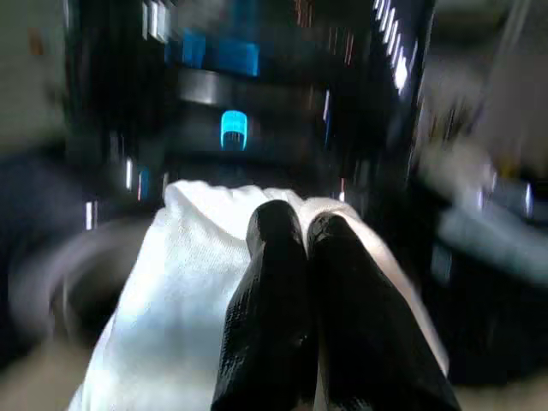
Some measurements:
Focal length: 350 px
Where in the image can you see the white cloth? (172, 291)
